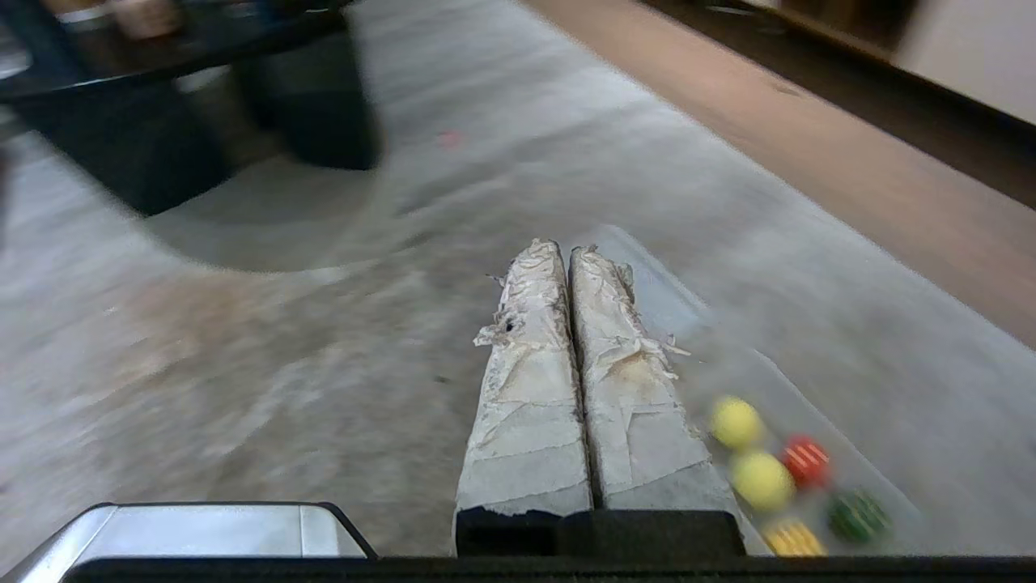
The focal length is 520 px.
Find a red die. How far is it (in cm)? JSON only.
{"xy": [806, 461], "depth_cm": 65.1}
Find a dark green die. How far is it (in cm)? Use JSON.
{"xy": [858, 516], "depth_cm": 60.8}
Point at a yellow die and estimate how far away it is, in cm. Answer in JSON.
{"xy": [793, 538], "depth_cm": 59.7}
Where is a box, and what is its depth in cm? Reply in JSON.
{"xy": [777, 380], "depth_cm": 77.9}
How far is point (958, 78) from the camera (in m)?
1.02
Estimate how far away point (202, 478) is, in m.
0.76
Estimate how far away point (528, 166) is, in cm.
116.4
